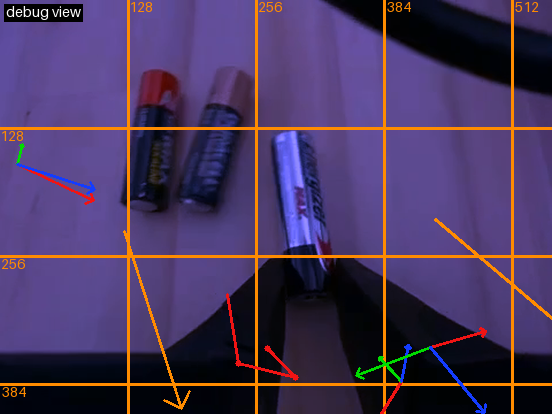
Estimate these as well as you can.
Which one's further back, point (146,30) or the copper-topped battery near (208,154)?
Point (146,30)
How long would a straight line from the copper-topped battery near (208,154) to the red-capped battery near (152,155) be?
Around 1.9 cm
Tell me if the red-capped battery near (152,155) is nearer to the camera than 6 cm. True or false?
False
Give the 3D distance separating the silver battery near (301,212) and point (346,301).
Around 2.6 cm
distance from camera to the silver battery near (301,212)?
Around 10.1 cm
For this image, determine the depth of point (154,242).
Around 11.8 cm
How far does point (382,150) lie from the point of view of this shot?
Around 11.8 cm
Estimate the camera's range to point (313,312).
Around 10.5 cm
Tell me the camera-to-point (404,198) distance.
Around 11.1 cm
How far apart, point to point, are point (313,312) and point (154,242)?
Around 5.4 cm
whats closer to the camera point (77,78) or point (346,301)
Point (346,301)
